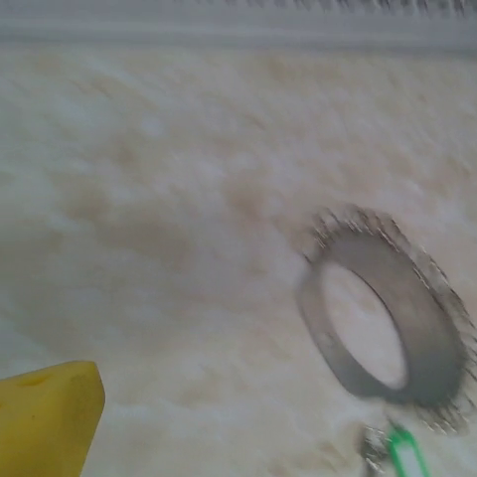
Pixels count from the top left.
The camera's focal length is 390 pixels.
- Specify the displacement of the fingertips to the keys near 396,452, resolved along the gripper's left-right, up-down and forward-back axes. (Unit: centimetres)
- 7.1 centimetres right, 18.4 centimetres down and 11.4 centimetres forward
